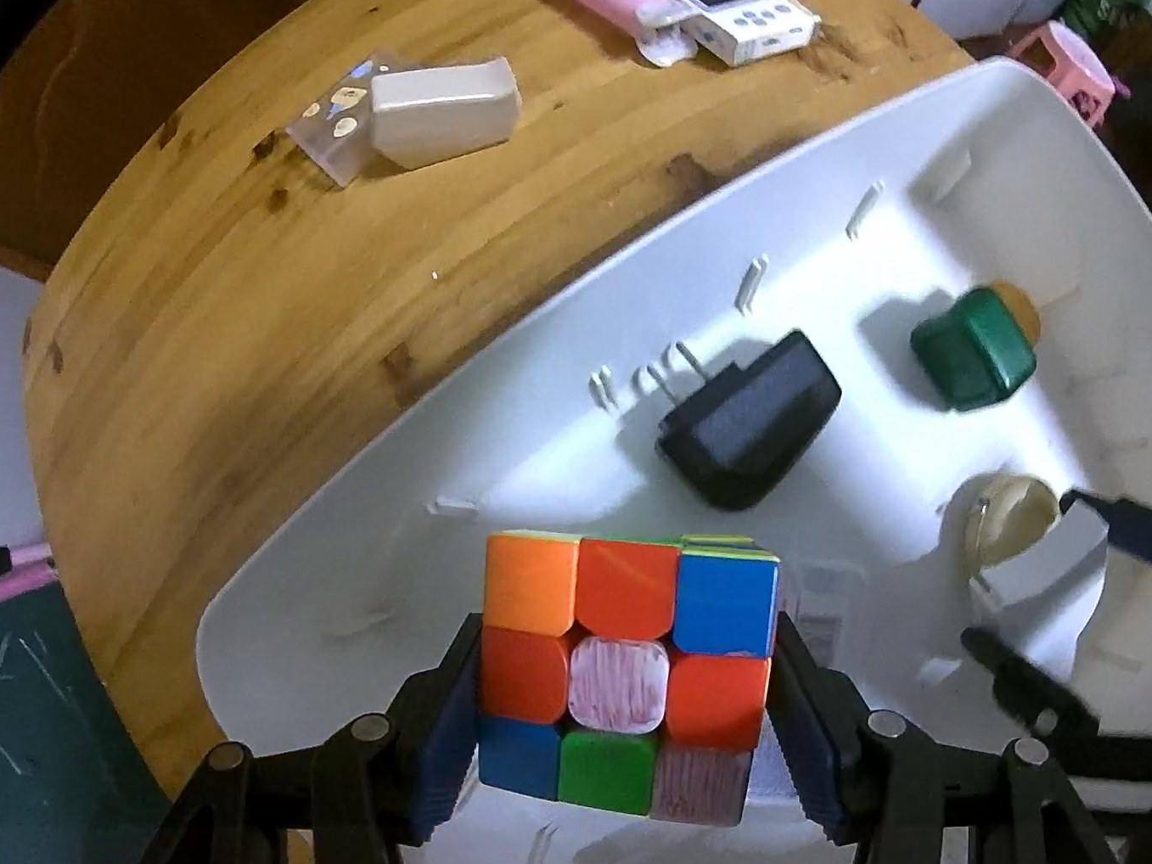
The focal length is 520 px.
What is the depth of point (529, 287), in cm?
18.0
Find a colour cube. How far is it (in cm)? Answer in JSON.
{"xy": [623, 656], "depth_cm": 8.9}
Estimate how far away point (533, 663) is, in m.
0.092
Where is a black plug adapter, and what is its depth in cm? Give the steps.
Location: (732, 438)
Edge pixels: (716, 375), (794, 462)
Apparent size = sqrt((794 - 716)^2 + (462 - 375)^2) = 117 px
Actual size ≈ 3.5 cm
Depth = focal length * actual size / apparent size = 520 * 3.5 / 117 = 15.6 cm
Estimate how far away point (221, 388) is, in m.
0.182
